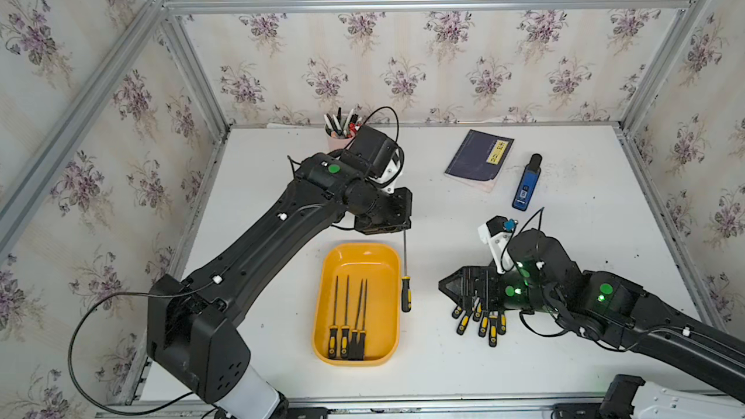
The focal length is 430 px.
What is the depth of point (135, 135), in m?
0.90
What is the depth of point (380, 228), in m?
0.70
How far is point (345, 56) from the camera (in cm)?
110.3
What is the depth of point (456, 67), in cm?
113.3
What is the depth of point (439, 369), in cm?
82.6
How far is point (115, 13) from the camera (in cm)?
83.1
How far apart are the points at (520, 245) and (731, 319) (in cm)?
65.5
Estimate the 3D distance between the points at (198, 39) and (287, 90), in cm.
24.5
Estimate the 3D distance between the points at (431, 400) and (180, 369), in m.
0.50
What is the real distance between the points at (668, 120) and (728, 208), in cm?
28.2
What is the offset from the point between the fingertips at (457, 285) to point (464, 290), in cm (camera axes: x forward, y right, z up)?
-9.9, 0.1, 2.1
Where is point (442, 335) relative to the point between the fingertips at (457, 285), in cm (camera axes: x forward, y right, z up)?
11.5, -1.7, -13.2
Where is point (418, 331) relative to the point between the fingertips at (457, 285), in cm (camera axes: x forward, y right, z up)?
12.3, -6.5, -12.8
